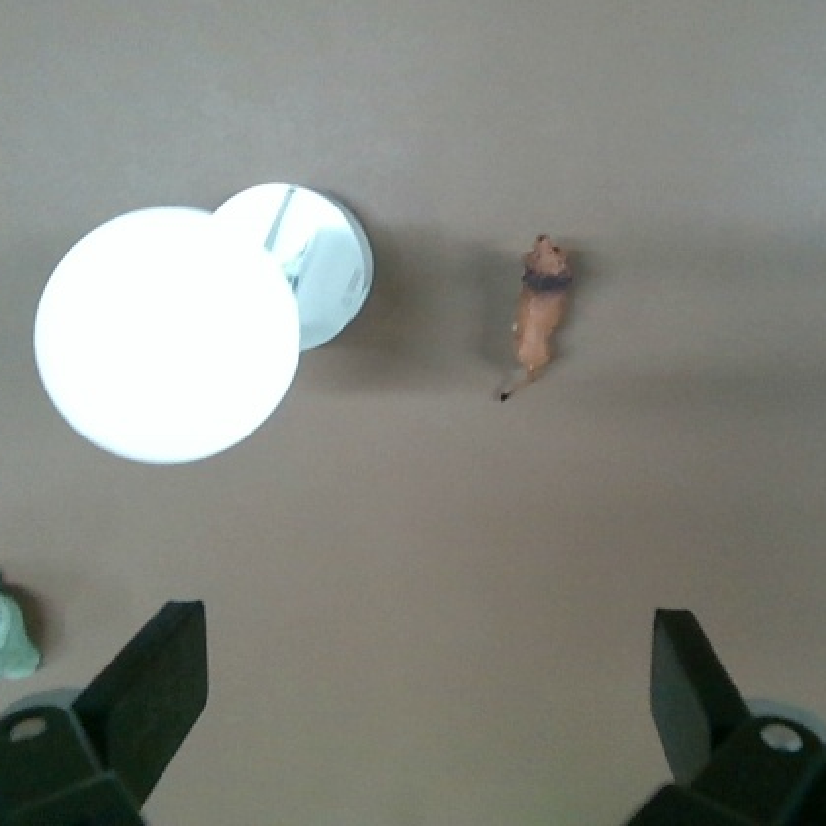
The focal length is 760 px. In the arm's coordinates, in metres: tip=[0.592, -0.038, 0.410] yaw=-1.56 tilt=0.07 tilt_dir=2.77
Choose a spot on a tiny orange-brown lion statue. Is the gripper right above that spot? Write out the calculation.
Tiny orange-brown lion statue: at (547, 276)
Spot straight below the gripper: (478, 363)
Error right in the picture: about 0.048 m
Error up in the picture: about 0.066 m
Picture right, in the arm's axes = (cos(yaw), sin(yaw)) = (cos(-1.56), sin(-1.56)) = (0.011, -1.000)
Picture up, in the arm's axes = (-sin(yaw), cos(yaw)) = (1.000, 0.011)
Move = error right * picture right + error up * picture up = 0.048 * (0.011, -1.000) + 0.066 * (1.000, 0.011) = (0.067, -0.047) m
Goal = tip + move = (0.592, -0.038) + (0.067, -0.047) = (0.659, -0.085) m
Length of the move = sqrt(0.067^2 + (-0.047)^2) = 0.082 m
Lined up (within 0.02 m)? 0.082 >= 0.02, so no
